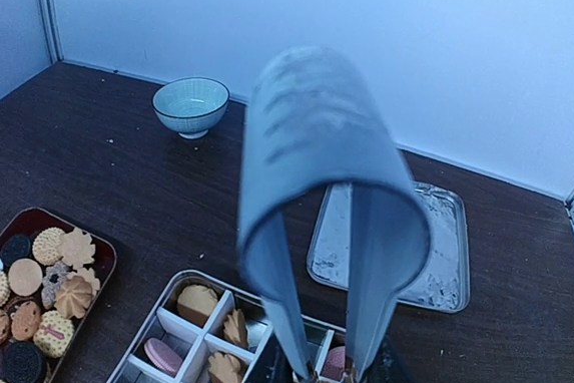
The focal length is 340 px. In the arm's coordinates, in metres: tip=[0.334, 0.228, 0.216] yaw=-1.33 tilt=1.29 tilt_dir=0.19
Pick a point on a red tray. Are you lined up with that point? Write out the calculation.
Red tray: pixel (32, 221)
Going straight down, the gripper lands: below the picture
Gap right in the picture ≈ -0.328 m
Gap up in the picture ≈ 0.153 m
Picture right, in the arm's axes = (cos(yaw), sin(yaw)) = (cos(-1.33), sin(-1.33)) = (0.238, -0.971)
Picture up, in the arm's axes = (-sin(yaw), cos(yaw)) = (0.971, 0.238)
Move = gap right * picture right + gap up * picture up = -0.328 * (0.238, -0.971) + 0.153 * (0.971, 0.238) = (0.070, 0.355) m
Target = tip + move = (0.334, 0.228) + (0.070, 0.355) = (0.404, 0.583) m
Length of the move = sqrt(0.070^2 + 0.355^2) = 0.362 m
Lined up (within 0.02 m)? 0.362 >= 0.02, so no
